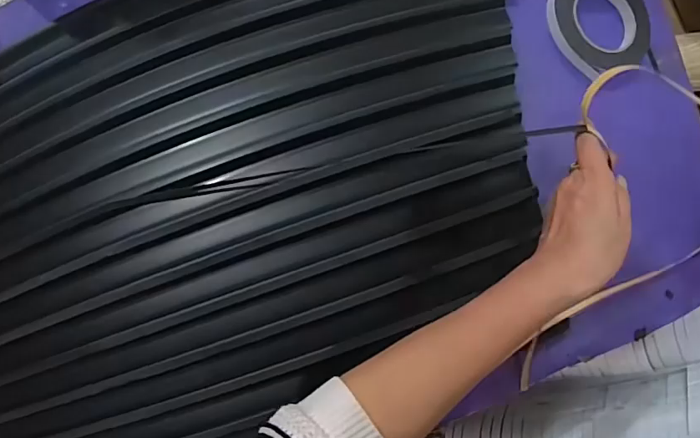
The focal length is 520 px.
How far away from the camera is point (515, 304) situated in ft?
0.951

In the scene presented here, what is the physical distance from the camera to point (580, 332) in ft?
1.701

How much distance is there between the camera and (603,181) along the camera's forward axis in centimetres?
30.2

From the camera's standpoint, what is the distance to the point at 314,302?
463mm

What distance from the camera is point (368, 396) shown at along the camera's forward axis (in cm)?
27.3

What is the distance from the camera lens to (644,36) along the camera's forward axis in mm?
481

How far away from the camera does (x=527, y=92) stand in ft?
1.577

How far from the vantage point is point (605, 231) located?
291mm

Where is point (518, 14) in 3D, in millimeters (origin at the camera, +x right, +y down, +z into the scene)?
(168, -211, 478)

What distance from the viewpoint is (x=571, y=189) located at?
31.4cm

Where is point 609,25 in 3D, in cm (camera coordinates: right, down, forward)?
(28.1, -21.9, 48.9)

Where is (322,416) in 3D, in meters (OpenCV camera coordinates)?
(-0.017, 0.106, 0.263)

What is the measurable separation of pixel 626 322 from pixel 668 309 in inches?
2.46
